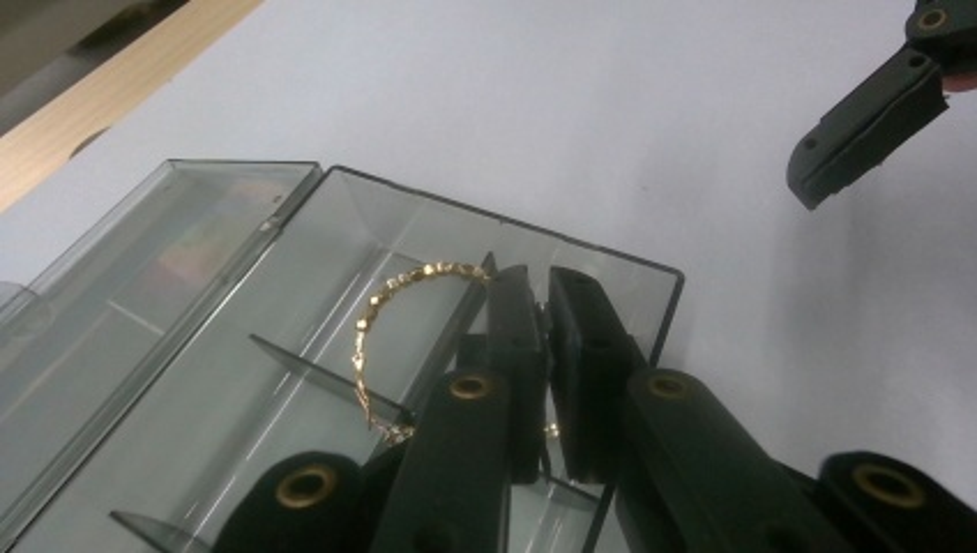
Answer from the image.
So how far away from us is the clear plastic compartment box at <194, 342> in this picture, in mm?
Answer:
145 millimetres
